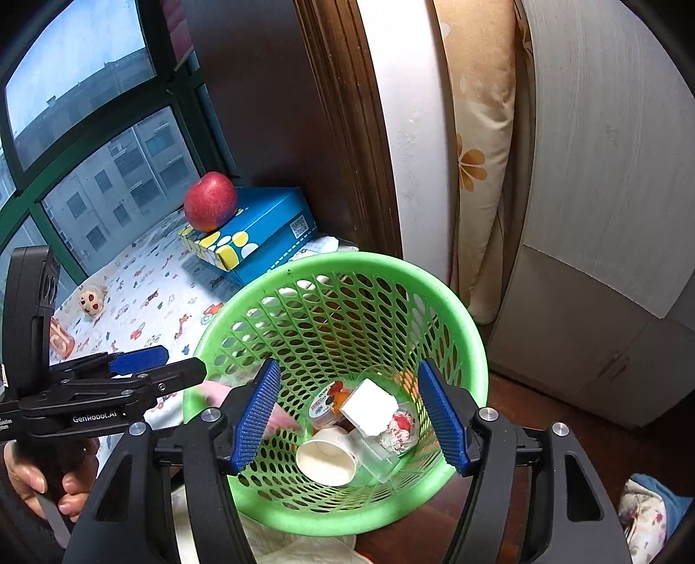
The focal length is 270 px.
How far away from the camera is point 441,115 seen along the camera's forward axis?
442 millimetres

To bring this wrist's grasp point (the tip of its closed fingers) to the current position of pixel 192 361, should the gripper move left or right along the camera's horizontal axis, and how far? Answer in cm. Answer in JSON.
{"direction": "left", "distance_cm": 10.3}

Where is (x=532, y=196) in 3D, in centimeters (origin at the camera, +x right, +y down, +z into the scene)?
(31.8, -17.0, 35.5)

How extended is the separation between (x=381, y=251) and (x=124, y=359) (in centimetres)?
37.4

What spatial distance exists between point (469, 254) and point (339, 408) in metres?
0.544

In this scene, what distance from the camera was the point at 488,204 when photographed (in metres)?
0.511

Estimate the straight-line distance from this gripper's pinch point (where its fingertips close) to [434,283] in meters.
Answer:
0.142

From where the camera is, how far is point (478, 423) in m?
0.070

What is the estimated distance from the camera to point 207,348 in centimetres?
24.5

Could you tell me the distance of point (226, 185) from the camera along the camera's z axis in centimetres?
33.7

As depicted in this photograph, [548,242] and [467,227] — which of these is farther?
[467,227]

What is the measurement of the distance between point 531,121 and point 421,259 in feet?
1.400

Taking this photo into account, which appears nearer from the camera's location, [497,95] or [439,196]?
[497,95]

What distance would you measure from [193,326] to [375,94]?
414 millimetres

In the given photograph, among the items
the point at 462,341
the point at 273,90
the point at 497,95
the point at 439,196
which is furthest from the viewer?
the point at 439,196

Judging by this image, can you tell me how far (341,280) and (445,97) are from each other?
47.2 centimetres

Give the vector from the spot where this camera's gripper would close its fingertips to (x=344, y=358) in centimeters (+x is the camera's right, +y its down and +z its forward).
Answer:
(-0.4, 6.1, 27.7)

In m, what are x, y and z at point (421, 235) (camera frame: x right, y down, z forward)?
(0.166, -0.133, 0.564)

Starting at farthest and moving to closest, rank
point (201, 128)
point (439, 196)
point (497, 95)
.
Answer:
point (201, 128)
point (439, 196)
point (497, 95)

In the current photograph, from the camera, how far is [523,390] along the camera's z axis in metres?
0.677

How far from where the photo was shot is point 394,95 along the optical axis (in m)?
0.329

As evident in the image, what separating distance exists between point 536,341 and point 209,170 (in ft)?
3.768

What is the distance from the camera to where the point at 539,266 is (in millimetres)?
420

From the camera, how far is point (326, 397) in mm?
378

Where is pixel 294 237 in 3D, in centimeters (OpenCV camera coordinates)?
(-7.9, -8.9, 39.7)

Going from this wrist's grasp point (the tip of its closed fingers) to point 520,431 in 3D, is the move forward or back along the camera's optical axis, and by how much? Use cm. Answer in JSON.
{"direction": "back", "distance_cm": 6.3}

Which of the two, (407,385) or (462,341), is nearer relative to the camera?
(462,341)
